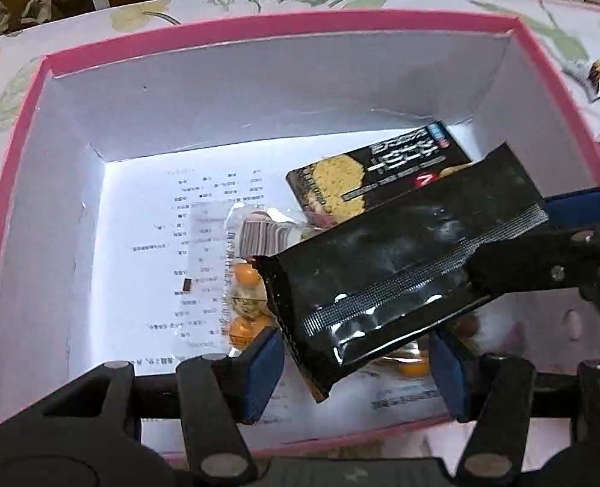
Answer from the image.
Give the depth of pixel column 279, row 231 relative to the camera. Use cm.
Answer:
24.5 centimetres
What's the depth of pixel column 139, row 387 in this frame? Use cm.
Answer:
9.2 centimetres
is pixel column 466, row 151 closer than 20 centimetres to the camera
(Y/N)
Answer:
N
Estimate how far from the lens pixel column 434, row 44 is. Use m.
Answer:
0.241 metres
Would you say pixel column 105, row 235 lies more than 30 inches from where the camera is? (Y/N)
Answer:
N
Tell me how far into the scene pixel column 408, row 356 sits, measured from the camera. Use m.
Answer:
0.224 metres
